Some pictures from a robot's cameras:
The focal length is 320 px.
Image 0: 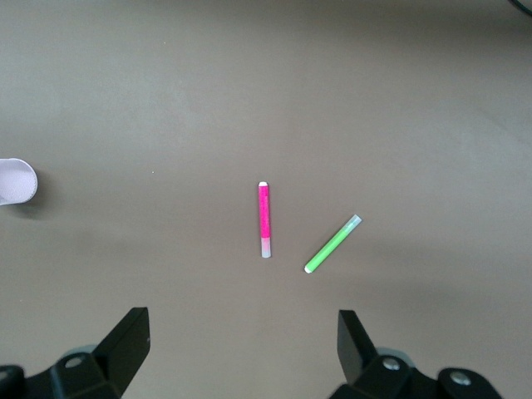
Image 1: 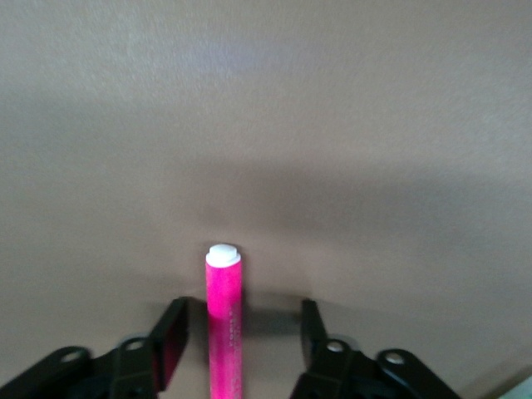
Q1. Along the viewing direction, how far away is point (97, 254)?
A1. 15.0 cm

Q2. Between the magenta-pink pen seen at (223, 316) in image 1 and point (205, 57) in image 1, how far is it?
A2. 11.0 cm

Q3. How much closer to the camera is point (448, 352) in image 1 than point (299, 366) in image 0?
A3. 44.1 cm

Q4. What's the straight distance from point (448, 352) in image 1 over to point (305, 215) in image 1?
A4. 10.2 cm

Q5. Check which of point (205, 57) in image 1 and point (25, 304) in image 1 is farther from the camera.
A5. point (25, 304) in image 1

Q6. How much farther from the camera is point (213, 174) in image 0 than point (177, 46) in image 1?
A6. 43.6 cm

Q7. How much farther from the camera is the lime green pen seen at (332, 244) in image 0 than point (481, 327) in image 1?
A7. 40.1 cm

